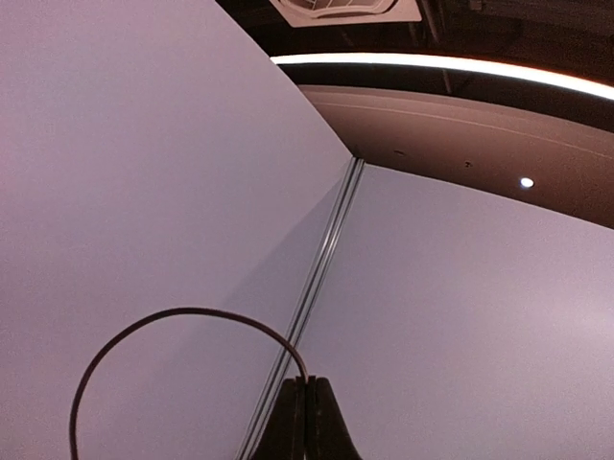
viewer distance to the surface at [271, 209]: 0.631m
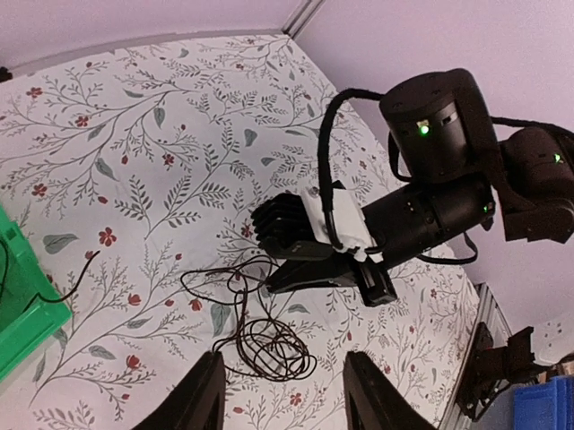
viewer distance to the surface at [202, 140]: 0.341m
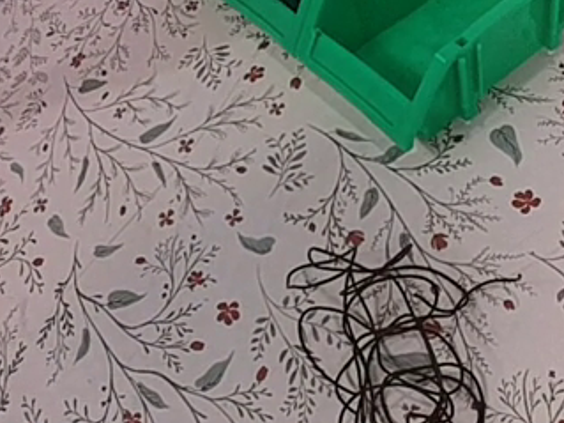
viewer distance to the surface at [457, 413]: 0.307m
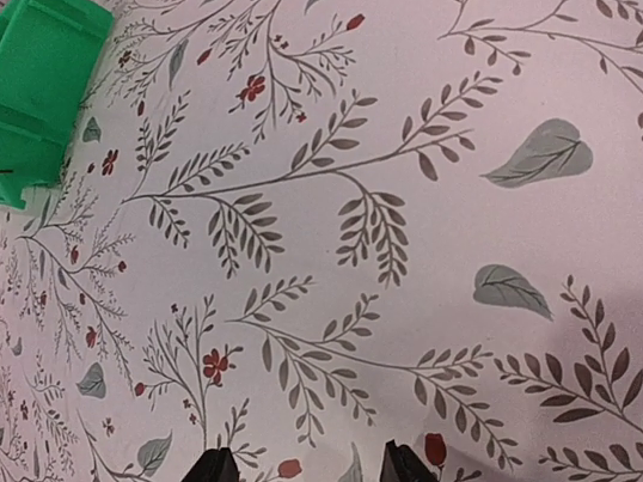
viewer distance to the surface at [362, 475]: 0.109m
